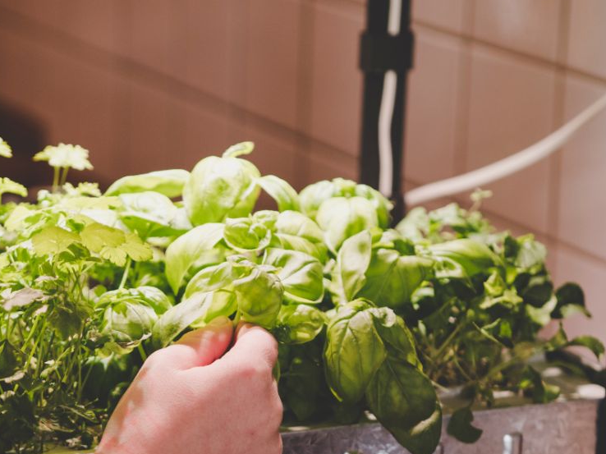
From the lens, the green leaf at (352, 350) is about 92.1 cm away.
